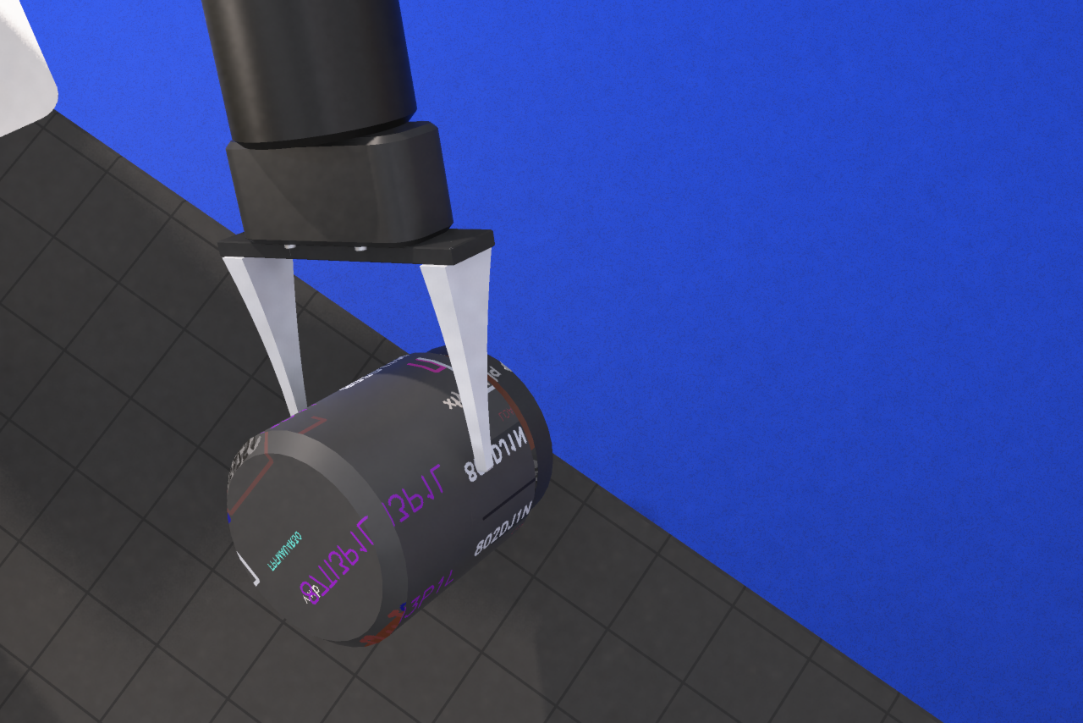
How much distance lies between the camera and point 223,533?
56.7 cm

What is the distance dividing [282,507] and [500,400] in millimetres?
91

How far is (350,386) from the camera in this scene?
0.450 m

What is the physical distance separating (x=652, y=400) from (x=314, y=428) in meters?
0.955

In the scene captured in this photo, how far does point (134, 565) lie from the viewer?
56.5 centimetres

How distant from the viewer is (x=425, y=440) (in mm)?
423

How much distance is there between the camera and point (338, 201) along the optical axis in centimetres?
40.3

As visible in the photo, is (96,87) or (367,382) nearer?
(367,382)

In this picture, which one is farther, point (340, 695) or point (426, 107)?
point (426, 107)

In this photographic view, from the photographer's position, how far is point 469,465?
43.1 cm

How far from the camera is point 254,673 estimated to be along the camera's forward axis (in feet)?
1.815

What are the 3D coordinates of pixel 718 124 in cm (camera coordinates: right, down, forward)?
(21.0, -28.1, 141.4)

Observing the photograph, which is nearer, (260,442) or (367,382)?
(260,442)

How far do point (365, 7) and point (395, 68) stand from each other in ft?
0.075

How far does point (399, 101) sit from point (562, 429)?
3.141 feet

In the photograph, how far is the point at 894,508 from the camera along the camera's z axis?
4.315 feet

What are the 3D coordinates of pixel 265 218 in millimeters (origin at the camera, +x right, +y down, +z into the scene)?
(-98, -51, 425)
